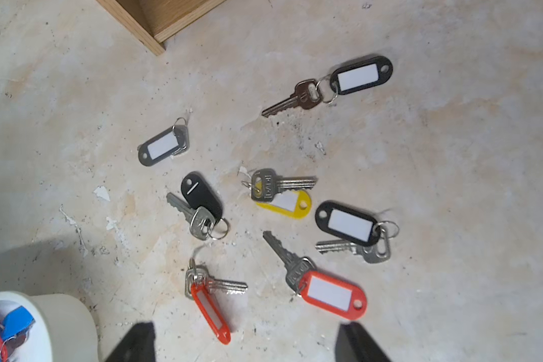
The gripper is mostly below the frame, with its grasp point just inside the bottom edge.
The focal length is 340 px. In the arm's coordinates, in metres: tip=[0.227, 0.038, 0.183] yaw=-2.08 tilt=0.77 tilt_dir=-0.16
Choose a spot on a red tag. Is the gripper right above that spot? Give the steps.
Red tag: pixel (339, 297)
Where the gripper would land: (308, 280)
Error right in the image ≈ 0.022 m
Error up in the image ≈ -0.011 m
Image right, in the arm's axes = (cos(yaw), sin(yaw)) = (cos(-2.08), sin(-2.08)) = (-0.487, -0.873)
Image up, in the arm's axes = (-sin(yaw), cos(yaw)) = (0.873, -0.487)
Move = error right · image right + error up · image up = 0.022 · (-0.487, -0.873) + (-0.011) · (0.873, -0.487) = (-0.020, -0.014) m
Goal = tip + move = (0.227, 0.038) + (-0.020, -0.014) = (0.207, 0.024) m
Distance to move = √((-0.020)² + (-0.014)²) = 0.024 m
Lined up (within 0.02 m)? 0.024 ≥ 0.02, so no
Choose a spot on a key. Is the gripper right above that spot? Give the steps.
Key: pixel (306, 97)
Where the gripper would land: (308, 280)
Error right in the image ≈ 0.004 m
Error up in the image ≈ 0.138 m
Image right, in the arm's axes = (cos(yaw), sin(yaw)) = (cos(-2.08), sin(-2.08)) = (-0.487, -0.873)
Image up, in the arm's axes = (-sin(yaw), cos(yaw)) = (0.873, -0.487)
Move = error right · image right + error up · image up = 0.004 · (-0.487, -0.873) + 0.138 · (0.873, -0.487) = (0.119, -0.071) m
Goal = tip + move = (0.227, 0.038) + (0.119, -0.071) = (0.346, -0.033) m
Distance to move = √(0.119² + (-0.071)²) = 0.139 m
Lined up (within 0.02 m)? 0.139 ≥ 0.02, so no
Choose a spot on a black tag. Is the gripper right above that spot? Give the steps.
Black tag: pixel (195, 188)
Where the gripper would land: (308, 280)
Error right in the image ≈ -0.094 m
Error up in the image ≈ 0.069 m
Image right, in the arm's axes = (cos(yaw), sin(yaw)) = (cos(-2.08), sin(-2.08)) = (-0.487, -0.873)
Image up, in the arm's axes = (-sin(yaw), cos(yaw)) = (0.873, -0.487)
Move = error right · image right + error up · image up = -0.094 · (-0.487, -0.873) + 0.069 · (0.873, -0.487) = (0.106, 0.048) m
Goal = tip + move = (0.227, 0.038) + (0.106, 0.048) = (0.333, 0.086) m
Distance to move = √(0.106² + 0.048²) = 0.116 m
Lined up (within 0.02 m)? 0.116 ≥ 0.02, so no
